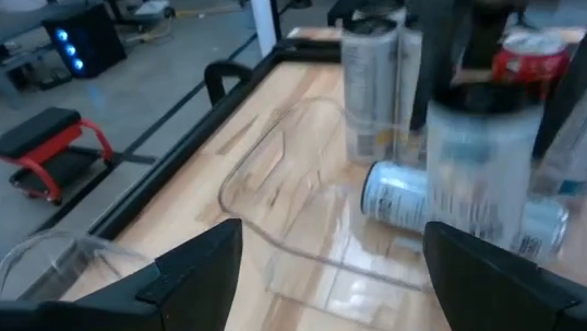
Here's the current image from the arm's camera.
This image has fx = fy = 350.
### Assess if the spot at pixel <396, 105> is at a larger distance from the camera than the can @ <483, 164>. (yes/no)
Yes

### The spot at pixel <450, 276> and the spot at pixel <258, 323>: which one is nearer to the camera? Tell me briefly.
The spot at pixel <450, 276> is nearer the lens.

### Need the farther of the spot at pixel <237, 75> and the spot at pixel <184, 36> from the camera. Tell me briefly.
That would be the spot at pixel <184, 36>.

